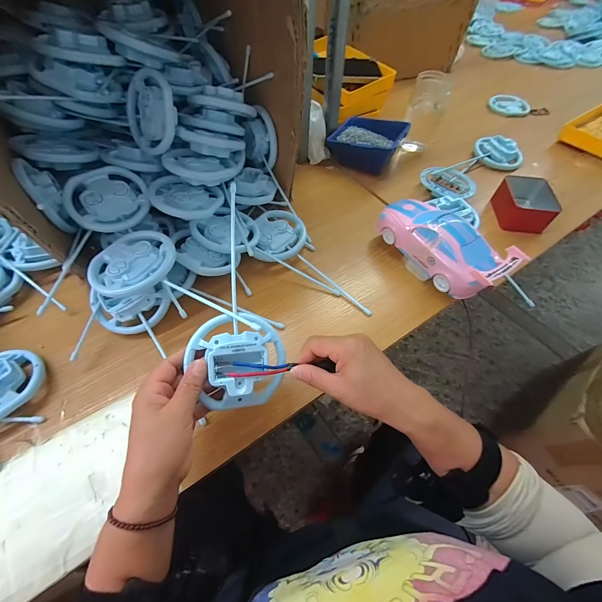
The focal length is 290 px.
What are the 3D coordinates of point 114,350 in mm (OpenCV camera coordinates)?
(-260, 69, 412)

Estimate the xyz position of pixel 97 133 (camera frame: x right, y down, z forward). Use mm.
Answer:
(-360, -295, 520)

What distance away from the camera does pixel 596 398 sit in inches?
26.04

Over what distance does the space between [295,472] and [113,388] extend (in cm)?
77.9

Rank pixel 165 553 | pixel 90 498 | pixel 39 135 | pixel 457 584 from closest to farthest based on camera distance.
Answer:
pixel 457 584
pixel 165 553
pixel 90 498
pixel 39 135

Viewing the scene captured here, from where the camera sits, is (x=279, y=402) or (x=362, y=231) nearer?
(x=279, y=402)

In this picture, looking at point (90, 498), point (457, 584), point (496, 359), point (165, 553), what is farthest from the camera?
point (496, 359)

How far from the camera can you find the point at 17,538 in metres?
0.29

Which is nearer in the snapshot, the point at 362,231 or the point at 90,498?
the point at 90,498

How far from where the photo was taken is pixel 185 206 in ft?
1.40

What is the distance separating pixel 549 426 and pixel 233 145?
0.96 m

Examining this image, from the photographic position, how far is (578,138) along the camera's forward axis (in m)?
0.65

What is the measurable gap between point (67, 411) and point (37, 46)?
0.46 meters

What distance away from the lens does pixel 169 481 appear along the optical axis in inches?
9.77

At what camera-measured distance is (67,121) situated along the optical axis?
43.5 centimetres

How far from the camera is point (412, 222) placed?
43.3cm

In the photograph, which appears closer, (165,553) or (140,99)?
(165,553)

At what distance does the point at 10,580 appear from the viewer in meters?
0.27

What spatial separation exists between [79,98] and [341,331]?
47.6 cm

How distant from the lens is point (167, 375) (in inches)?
11.56

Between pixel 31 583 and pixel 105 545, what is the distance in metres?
0.12

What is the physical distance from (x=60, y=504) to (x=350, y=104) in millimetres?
812

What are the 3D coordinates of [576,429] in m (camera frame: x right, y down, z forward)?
(0.634, 0.296, 0.680)
